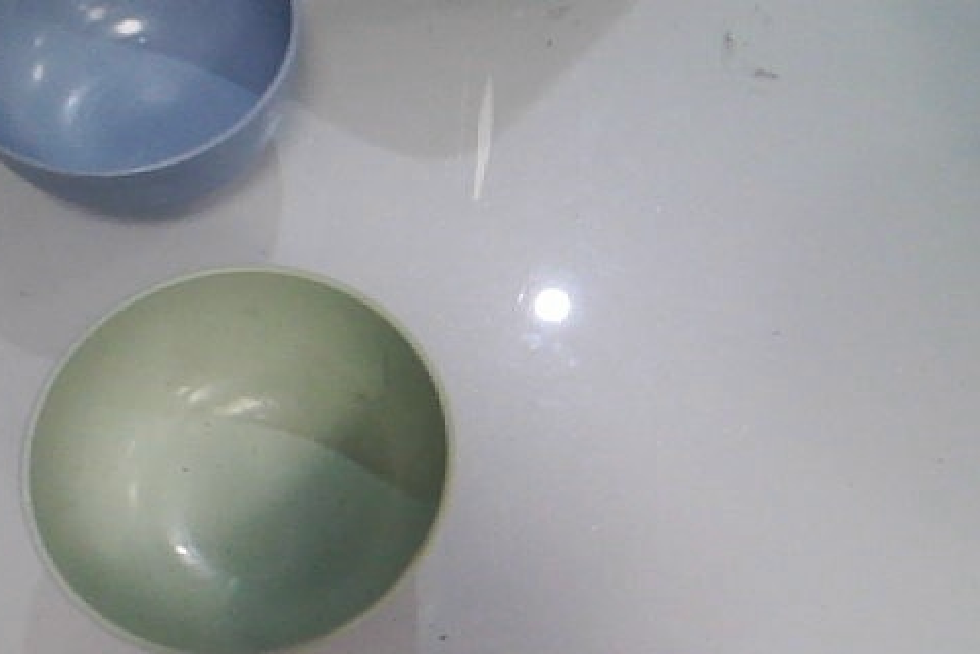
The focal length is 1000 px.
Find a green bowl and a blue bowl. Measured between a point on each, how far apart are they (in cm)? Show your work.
Green bowl: pixel (235, 460), depth: about 35.1 cm
Blue bowl: pixel (131, 107), depth: about 43.3 cm
Gap in the image plane: about 16.2 cm
Depth gap = 43.3 - 35.1 = 8.2 cm
Total distance = sqrt(gap in the image plane^2 + depth gap^2) = sqrt(16.2^2 + 8.2^2) = 18.2 cm
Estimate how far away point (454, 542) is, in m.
0.360
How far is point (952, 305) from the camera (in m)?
0.398
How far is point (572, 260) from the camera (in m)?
0.405
